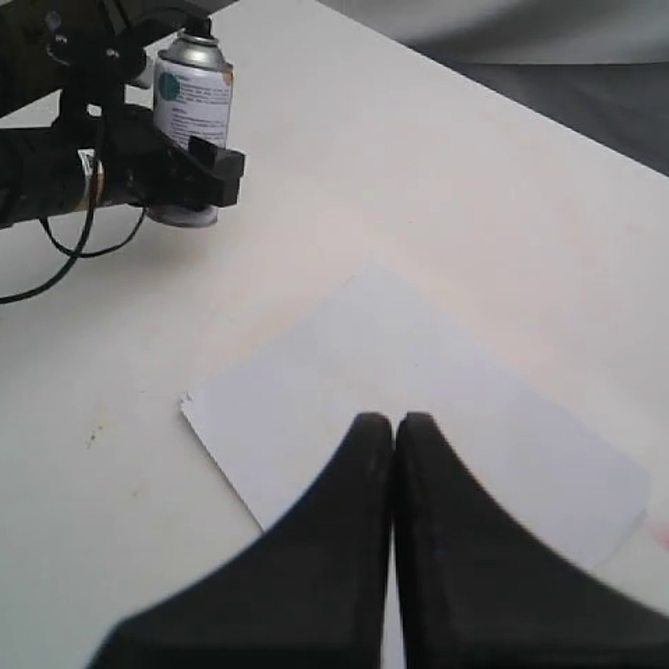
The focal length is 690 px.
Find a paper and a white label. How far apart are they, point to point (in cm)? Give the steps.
Paper: pixel (377, 349), depth ≈ 59.0 cm
White label: pixel (194, 98), depth ≈ 54.2 cm
Difference across the image ≈ 24.6 cm
Depth difference = 59.0 − 54.2 = 4.8 cm
Distance = √(difference across the image² + depth difference²) = √(24.6² + 4.8²) = 25.1 cm
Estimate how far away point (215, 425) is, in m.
0.563
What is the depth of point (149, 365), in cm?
61.8
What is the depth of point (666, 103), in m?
0.968
